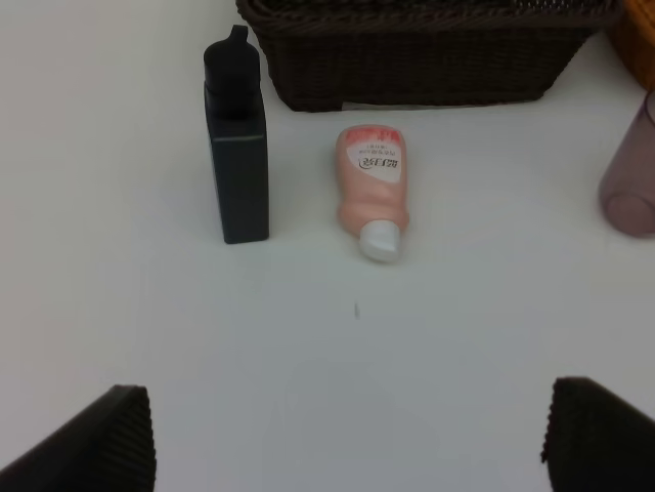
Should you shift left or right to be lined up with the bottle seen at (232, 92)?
left
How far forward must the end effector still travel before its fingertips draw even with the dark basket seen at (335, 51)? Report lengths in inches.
about 15.4 in
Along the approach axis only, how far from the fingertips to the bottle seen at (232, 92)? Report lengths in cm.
about 26.5 cm
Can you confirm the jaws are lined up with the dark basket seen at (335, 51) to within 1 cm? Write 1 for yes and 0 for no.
0
